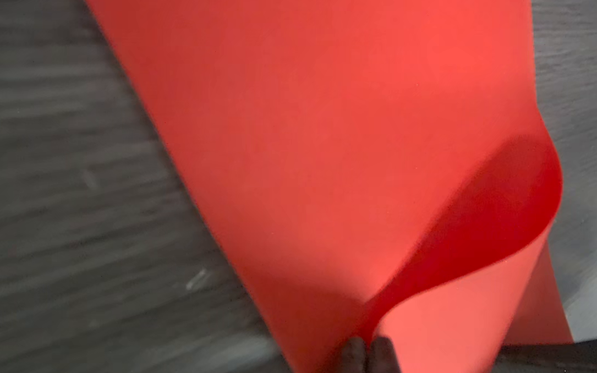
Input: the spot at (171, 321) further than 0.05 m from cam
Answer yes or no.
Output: yes
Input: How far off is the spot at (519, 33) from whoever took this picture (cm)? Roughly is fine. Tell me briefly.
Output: The camera sees the spot at (519, 33) at a depth of 9 cm.
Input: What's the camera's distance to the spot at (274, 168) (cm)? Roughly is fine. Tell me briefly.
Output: The depth of the spot at (274, 168) is 7 cm.
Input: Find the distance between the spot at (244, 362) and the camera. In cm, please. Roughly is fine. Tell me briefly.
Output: The spot at (244, 362) is at a depth of 9 cm.
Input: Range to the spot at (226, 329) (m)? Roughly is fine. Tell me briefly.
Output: In camera coordinates, the spot at (226, 329) has a depth of 0.08 m.
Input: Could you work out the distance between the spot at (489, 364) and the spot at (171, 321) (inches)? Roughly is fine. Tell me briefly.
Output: The 3D distance between the spot at (489, 364) and the spot at (171, 321) comes to 4 in.
